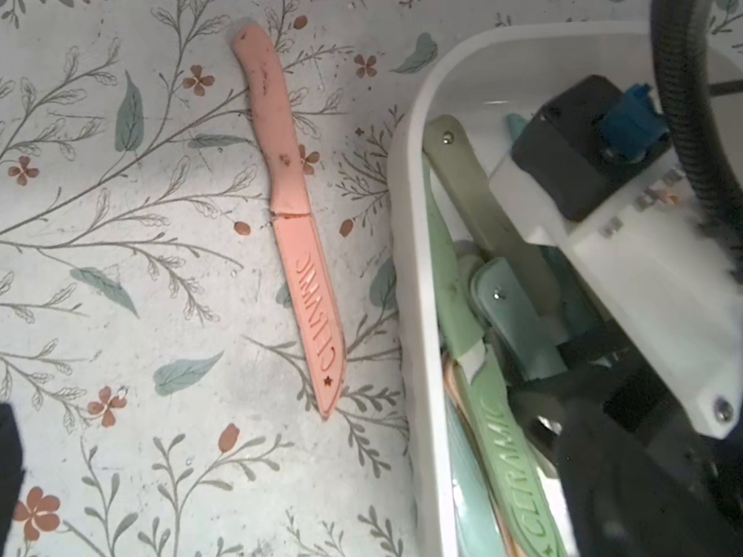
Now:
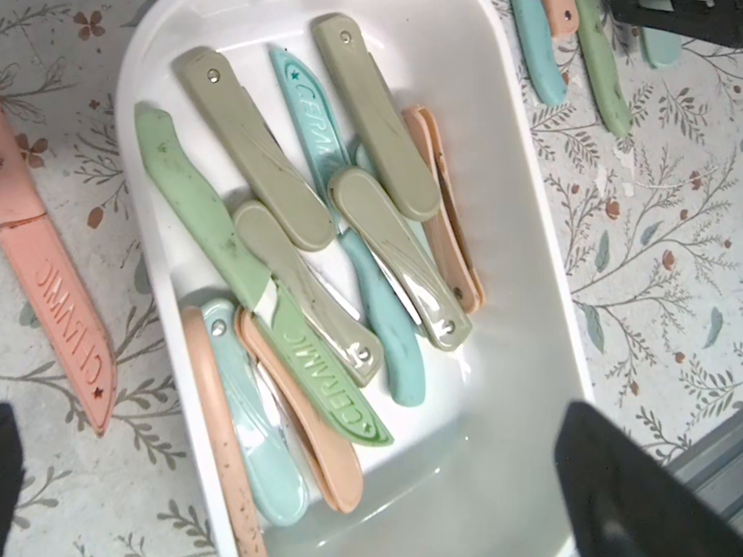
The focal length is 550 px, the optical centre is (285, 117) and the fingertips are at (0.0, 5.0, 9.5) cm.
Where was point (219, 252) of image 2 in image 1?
[442, 290]
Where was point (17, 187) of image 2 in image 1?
[294, 187]
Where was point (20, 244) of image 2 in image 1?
[288, 233]
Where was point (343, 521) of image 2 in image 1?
out of view
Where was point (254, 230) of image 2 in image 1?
[478, 280]
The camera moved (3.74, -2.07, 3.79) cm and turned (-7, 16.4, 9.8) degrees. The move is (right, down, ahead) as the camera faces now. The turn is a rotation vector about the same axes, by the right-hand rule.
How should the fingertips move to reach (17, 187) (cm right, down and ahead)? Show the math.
Match in image 1: (294, 187)
Lens distortion: small
With the camera's turn undone = (294, 187) rotated by (7, -16.4, -9.8) degrees = (141, 132)
Shift in x = 141 - 17 = 124 px
Pixels from centre = 141 - 285 = -144 px
Depth = (focal length * move right - pixels from centre * move ahead) / shift = (550 * 3.74 - (-144) * 3.79) / 124 = (2057 - (-545.76)) / 124 = 2602.76 / 124 = 21.0 cm
Right of the camera ≈ -10.3 cm
Down from the camera ≈ 2.5 cm
Offset = (right, down, depth) - fingertips = (-10.3, 2.5, 21.0) - (0.0, 5.0, 9.5) = (-10.3, -2.5, 11.5) cm
Between the fingers? no
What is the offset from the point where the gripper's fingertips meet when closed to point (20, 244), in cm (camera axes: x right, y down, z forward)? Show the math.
Match in image 1: (288, 233)
Lens distortion: small
With the camera's turn undone = (288, 233) rotated by (7, -16.4, -9.8) degrees = (143, 178)
Shift in x = 143 - 20 = 123 px
Pixels from centre = 143 - 285 = -142 px
Depth = (focal length * move right - pixels from centre * move ahead) / shift = (550 * 3.74 - (-142) * 3.79) / 123 = (2057 - (-538.18)) / 123 = 2595.18 / 123 = 21.1 cm
Right of the camera ≈ -10.2 cm
Down from the camera ≈ 4.6 cm
Offset = (right, down, depth) - fingertips = (-10.2, 4.6, 21.1) - (0.0, 5.0, 9.5) = (-10.2, -0.4, 11.6) cm
Between the fingers? no
